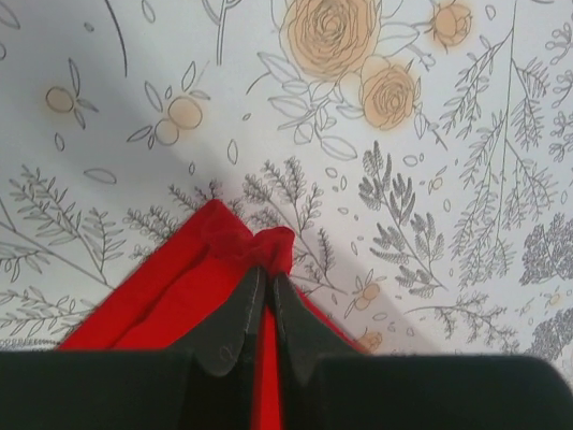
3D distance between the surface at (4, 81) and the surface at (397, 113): 6.0 in
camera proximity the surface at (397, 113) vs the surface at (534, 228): The surface at (397, 113)
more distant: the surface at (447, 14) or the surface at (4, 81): The surface at (447, 14)
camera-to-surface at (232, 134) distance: 6.5 in
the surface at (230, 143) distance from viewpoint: 6.6 in
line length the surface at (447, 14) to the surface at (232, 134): 4.1 in
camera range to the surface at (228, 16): 5.8 in
